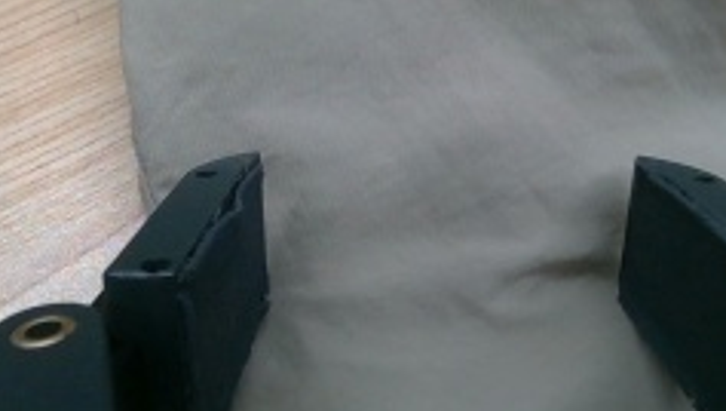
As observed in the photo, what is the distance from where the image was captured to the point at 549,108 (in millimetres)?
108

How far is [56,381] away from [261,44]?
0.069 meters

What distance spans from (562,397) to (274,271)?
0.043 metres

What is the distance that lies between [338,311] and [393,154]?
2.5cm

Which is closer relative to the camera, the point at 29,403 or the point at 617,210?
the point at 29,403

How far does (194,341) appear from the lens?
71mm

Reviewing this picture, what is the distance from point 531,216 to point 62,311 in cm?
6.4

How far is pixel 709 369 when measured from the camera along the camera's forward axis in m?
0.076

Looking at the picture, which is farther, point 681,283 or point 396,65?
point 396,65

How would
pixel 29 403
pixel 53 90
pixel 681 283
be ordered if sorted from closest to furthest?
pixel 29 403
pixel 681 283
pixel 53 90

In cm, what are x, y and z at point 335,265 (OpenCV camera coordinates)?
(-0.4, 0.8, 9.6)

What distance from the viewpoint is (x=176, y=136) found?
0.341 feet

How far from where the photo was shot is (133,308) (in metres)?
0.069

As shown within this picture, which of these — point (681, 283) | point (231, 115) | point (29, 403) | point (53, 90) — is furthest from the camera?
point (53, 90)

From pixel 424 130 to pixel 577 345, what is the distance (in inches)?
1.51

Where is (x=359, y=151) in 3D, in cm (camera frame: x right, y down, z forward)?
(0.0, -0.8, 10.1)

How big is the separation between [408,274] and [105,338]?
0.143 ft

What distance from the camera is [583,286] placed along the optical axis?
9.6 cm

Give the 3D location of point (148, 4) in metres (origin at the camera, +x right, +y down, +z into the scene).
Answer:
(-0.038, -0.036, 0.118)

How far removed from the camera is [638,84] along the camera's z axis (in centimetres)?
11.3

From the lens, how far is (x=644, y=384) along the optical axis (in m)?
0.089

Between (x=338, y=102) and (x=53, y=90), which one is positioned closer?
(x=338, y=102)

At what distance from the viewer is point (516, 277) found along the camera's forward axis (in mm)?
96
